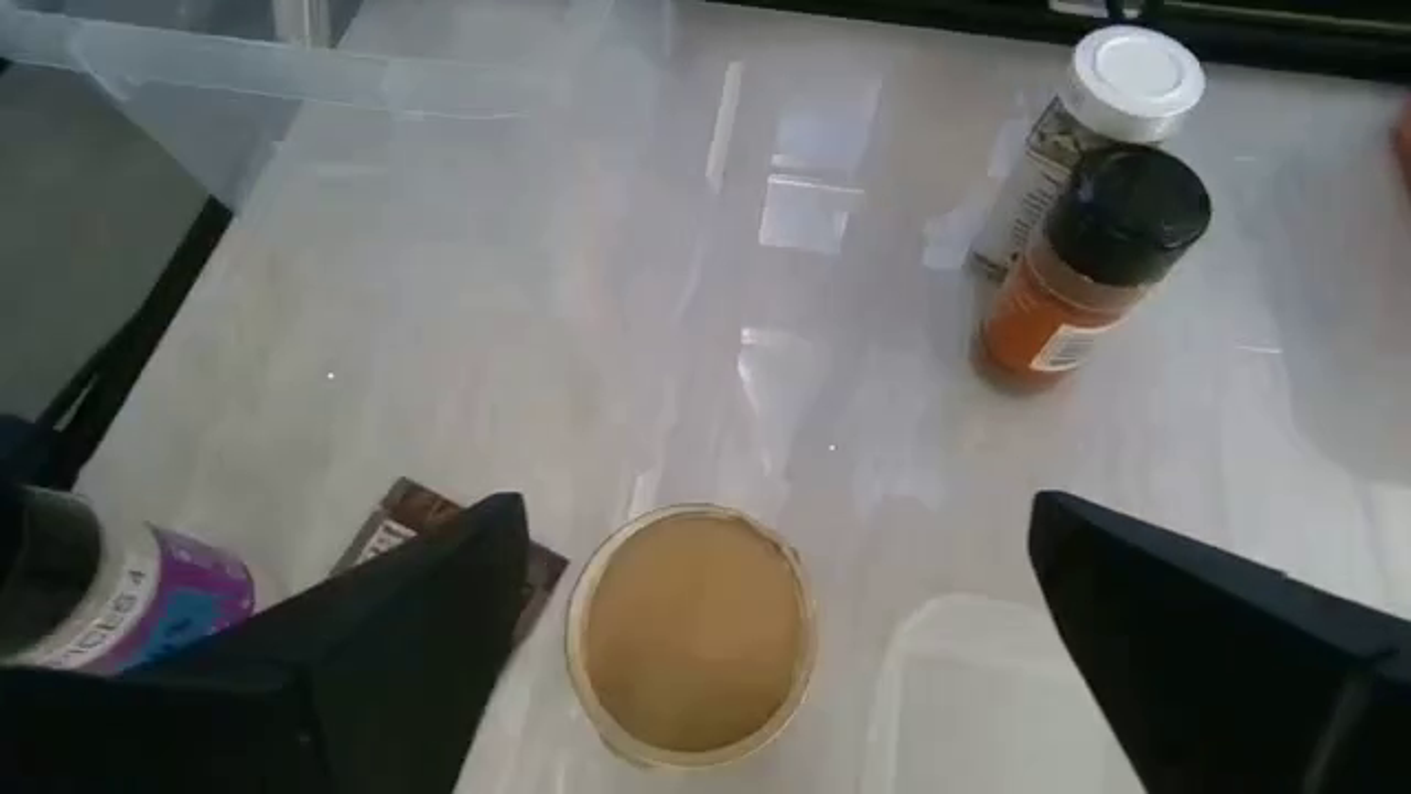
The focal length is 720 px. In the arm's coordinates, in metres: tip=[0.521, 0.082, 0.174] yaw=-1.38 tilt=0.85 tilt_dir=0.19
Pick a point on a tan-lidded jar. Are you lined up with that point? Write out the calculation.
Tan-lidded jar: pixel (693, 636)
Where the gripper would land, going straight down: (763, 609)
Offset right in the picture ≈ -0.016 m
Offset up in the picture ≈ -0.006 m
Picture right, in the arm's axes = (cos(yaw), sin(yaw)) = (cos(-1.38), sin(-1.38)) = (0.190, -0.982)
Picture up, in the arm's axes = (-sin(yaw), cos(yaw)) = (0.982, 0.190)
Move = offset right × picture right + offset up × picture up = -0.016 × (0.190, -0.982) + (-0.006) × (0.982, 0.190) = (-0.009, 0.015) m
Target = tip + move = (0.521, 0.082) + (-0.009, 0.015) = (0.512, 0.097) m
Length of the move = √((-0.009)² + 0.015²) = 0.017 m
Lined up (within 0.02 m)? 0.017 < 0.02, so yes
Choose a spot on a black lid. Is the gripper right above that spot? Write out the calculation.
Black lid: pixel (1129, 217)
Where the gripper would land, going straight down: (763, 609)
Offset right in the picture ≈ 0.119 m
Offset up in the picture ≈ 0.122 m
Picture right, in the arm's axes = (cos(yaw), sin(yaw)) = (cos(-1.38), sin(-1.38)) = (0.190, -0.982)
Picture up, in the arm's axes = (-sin(yaw), cos(yaw)) = (0.982, 0.190)
Move = offset right × picture right + offset up × picture up = 0.119 × (0.190, -0.982) + 0.122 × (0.982, 0.190) = (0.142, -0.094) m
Target = tip + move = (0.521, 0.082) + (0.142, -0.094) = (0.663, -0.012) m
Length of the move = √(0.142² + (-0.094)²) = 0.170 m
Lined up (within 0.02 m)? 0.170 ≥ 0.02, so no
